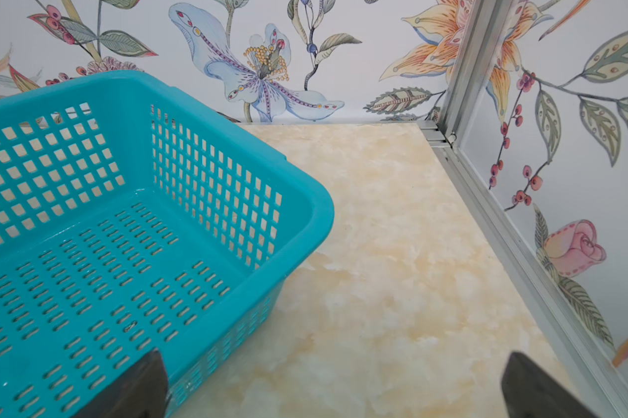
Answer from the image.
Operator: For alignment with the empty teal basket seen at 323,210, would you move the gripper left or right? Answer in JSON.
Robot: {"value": "left"}
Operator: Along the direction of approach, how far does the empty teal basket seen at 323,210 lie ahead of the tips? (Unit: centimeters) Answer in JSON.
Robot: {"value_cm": 10.5}
